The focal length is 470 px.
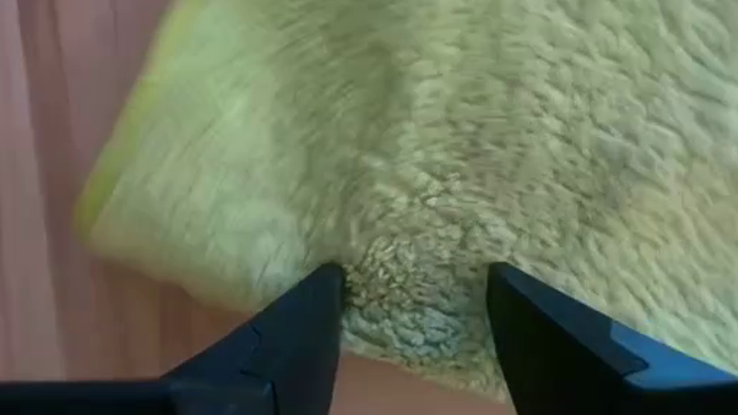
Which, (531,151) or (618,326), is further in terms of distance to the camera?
(531,151)

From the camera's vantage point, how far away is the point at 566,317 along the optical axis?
0.251 ft

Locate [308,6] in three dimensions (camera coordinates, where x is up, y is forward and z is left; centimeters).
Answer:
(4.7, 10.8, 1.4)

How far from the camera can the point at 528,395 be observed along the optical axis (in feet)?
0.28

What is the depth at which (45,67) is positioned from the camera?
0.11 meters

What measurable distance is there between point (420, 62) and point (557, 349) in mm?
67

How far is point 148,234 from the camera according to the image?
0.10 m

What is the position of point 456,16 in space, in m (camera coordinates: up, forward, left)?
(0.044, 0.106, -0.020)

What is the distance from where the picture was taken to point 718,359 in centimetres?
11.3

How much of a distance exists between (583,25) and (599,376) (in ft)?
0.27

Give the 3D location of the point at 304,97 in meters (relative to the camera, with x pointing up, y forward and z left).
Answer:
(0.026, 0.109, 0.015)

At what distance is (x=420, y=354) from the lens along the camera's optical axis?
0.357 ft

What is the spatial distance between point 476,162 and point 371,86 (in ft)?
0.10

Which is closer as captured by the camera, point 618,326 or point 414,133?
point 618,326

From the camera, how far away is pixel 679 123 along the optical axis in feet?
0.36

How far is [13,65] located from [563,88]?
0.13m

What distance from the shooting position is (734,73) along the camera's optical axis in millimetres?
112

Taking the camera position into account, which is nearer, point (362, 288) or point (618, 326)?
point (618, 326)

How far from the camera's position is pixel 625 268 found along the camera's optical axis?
112 millimetres

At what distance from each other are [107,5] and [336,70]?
55 mm

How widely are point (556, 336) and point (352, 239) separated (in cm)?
4.9
